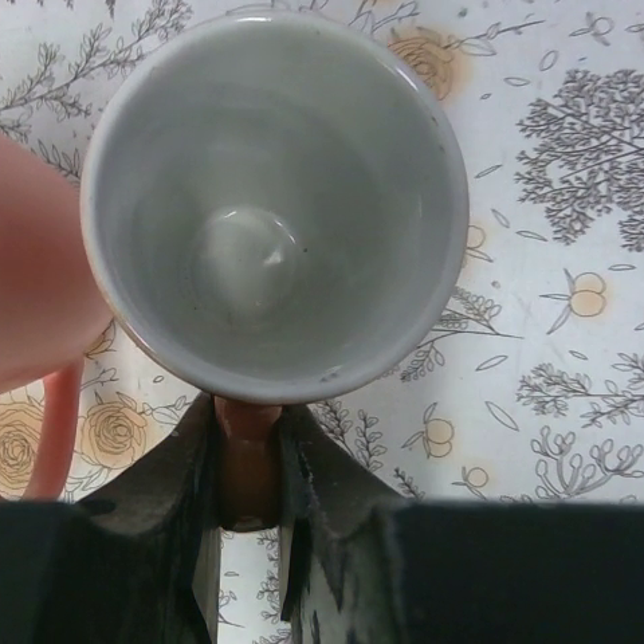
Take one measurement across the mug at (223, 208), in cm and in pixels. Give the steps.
Physical span ≈ 6.4 cm
Opposite edges: (82, 208), (467, 208)
Span in the image = 467 − 82 = 385 px
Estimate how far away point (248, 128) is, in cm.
12.2
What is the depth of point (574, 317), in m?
0.195
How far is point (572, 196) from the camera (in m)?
0.195
